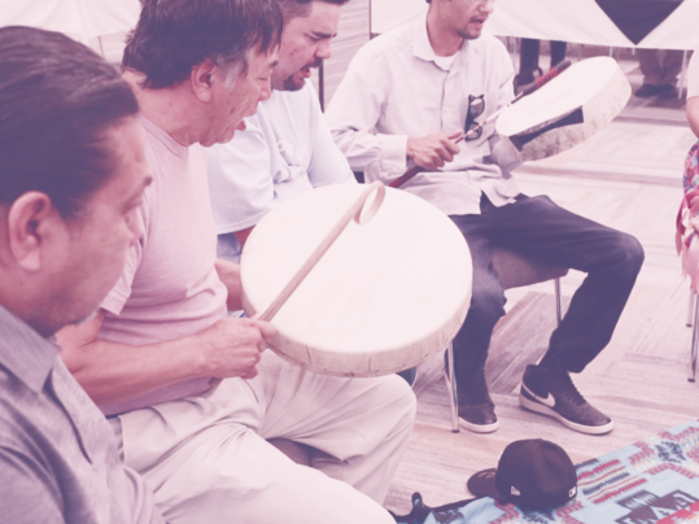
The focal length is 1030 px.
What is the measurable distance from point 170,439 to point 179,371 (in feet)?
0.37

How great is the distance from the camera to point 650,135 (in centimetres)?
600

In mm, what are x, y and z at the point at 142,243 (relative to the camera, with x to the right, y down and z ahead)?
(-293, -27, 1463)

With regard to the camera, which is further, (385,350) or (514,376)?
(514,376)

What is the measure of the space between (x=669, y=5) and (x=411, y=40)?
3.69m

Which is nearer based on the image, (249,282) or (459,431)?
(249,282)

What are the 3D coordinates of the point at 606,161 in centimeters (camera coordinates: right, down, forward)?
(136, -53, 541)

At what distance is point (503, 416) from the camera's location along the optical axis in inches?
108

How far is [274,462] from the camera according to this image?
5.00 ft

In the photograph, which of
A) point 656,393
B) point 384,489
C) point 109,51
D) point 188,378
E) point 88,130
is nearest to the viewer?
point 88,130

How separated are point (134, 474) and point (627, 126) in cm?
567

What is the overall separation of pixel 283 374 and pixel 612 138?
458 cm

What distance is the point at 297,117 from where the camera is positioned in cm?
225

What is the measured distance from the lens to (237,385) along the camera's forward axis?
65.5 inches

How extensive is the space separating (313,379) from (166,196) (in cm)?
46

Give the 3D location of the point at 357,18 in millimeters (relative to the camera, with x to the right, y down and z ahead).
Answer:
(29, -911, 3850)

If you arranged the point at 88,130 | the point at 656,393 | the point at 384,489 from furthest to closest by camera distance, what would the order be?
1. the point at 656,393
2. the point at 384,489
3. the point at 88,130

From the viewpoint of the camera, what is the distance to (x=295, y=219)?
5.85ft

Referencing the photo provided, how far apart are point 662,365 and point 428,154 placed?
1.07 m

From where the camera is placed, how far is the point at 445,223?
1860 millimetres

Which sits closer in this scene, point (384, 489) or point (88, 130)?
point (88, 130)

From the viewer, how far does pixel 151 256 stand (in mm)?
1493

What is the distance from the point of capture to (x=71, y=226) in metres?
0.81
